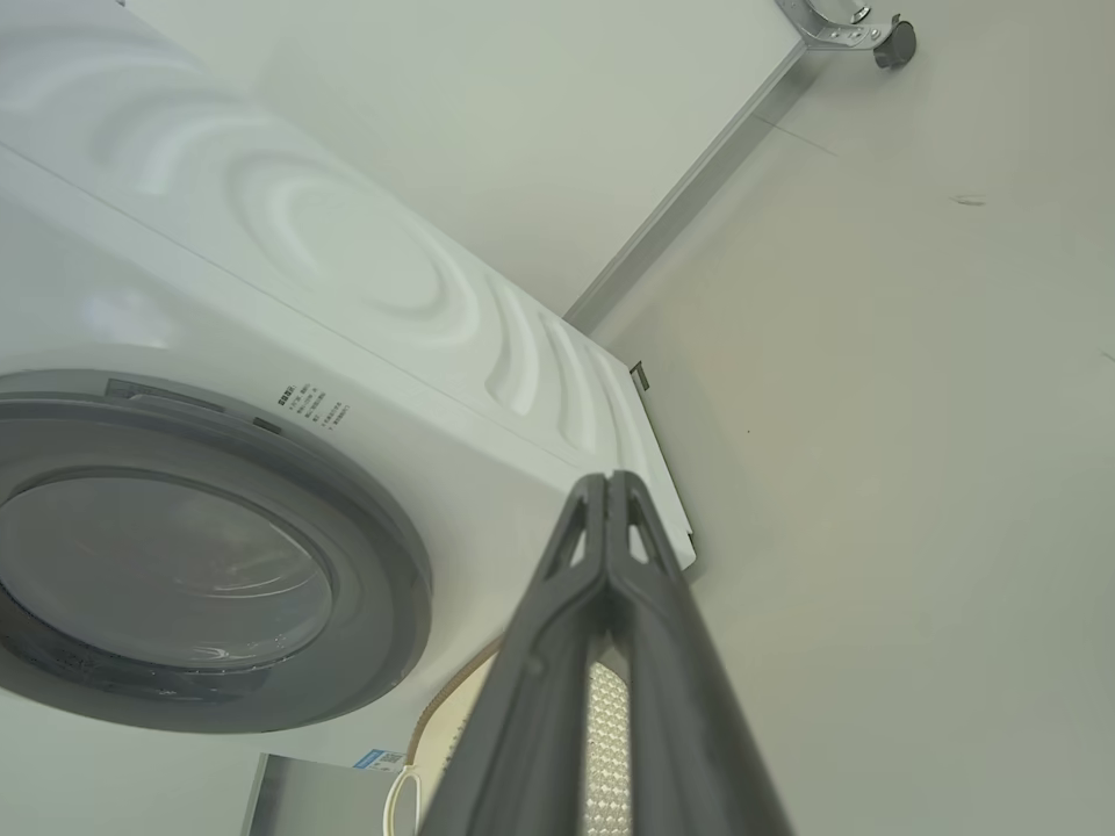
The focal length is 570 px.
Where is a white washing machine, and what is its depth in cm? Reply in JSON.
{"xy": [245, 425], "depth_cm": 41.6}
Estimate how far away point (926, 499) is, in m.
0.502
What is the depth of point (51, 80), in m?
0.400
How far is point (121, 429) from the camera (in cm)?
38.0
